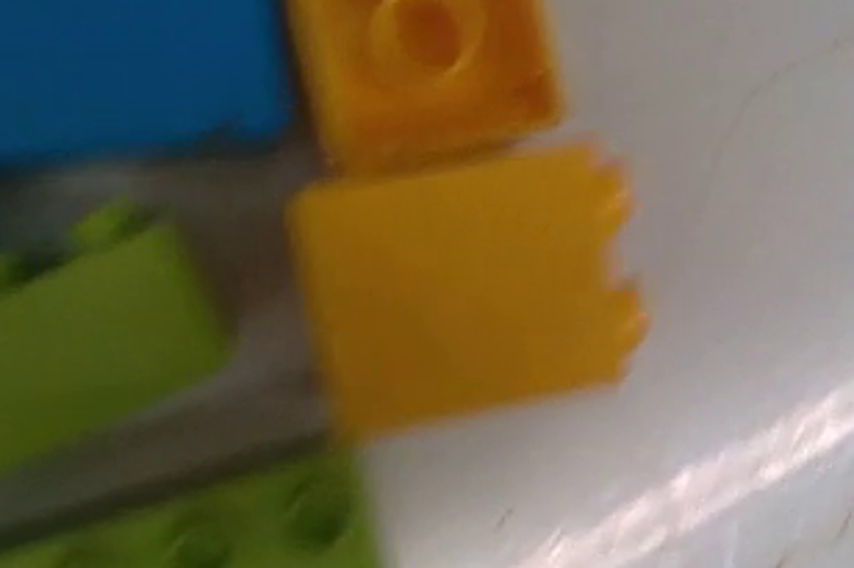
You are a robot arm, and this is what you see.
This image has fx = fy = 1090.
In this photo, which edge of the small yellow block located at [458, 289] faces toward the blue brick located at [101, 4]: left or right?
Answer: Left.
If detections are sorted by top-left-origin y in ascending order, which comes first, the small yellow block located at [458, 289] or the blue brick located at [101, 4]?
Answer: The blue brick.
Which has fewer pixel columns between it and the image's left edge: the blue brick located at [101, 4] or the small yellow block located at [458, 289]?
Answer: The blue brick.
